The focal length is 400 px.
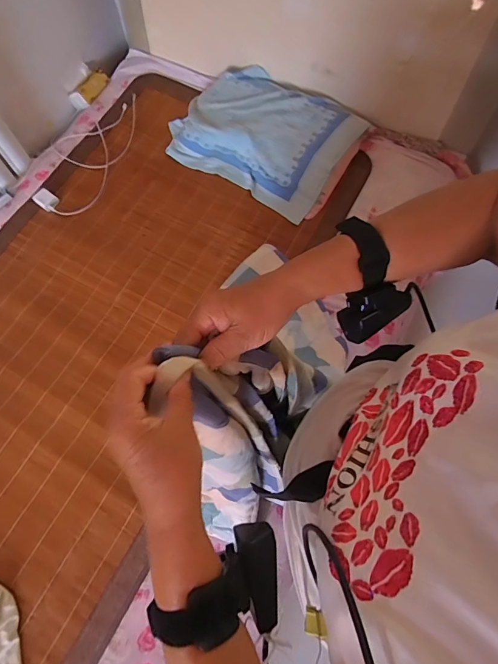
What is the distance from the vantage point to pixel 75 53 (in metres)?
1.278

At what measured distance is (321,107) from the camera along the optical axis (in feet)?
3.713

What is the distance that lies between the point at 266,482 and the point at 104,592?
0.399 m

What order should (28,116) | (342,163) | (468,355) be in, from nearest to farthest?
(468,355), (342,163), (28,116)

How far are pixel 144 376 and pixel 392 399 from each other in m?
0.197

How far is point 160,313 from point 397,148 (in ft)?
2.698

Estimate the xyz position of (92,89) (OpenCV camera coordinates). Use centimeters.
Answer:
(-52.7, -81.7, 128.1)

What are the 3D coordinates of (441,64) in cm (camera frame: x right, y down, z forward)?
(50.5, -70.5, 102.5)

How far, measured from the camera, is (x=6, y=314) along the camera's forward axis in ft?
3.404

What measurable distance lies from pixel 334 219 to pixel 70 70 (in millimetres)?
1042

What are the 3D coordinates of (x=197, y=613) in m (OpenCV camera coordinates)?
(-0.035, 0.188, 0.277)

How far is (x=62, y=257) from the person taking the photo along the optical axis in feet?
3.630

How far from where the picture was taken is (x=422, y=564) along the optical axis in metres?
0.235

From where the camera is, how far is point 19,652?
2.489 feet

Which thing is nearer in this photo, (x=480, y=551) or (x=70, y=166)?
(x=480, y=551)

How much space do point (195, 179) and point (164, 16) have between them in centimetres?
55.3

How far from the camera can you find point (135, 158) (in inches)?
47.10

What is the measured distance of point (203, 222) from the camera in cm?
112.7

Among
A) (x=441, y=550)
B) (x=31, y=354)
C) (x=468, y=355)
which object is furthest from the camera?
(x=31, y=354)

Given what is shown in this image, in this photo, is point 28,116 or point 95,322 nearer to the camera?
point 95,322

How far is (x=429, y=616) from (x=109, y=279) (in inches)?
40.15

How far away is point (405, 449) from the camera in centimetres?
29.6

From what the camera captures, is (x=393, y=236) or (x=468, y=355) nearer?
(x=468, y=355)
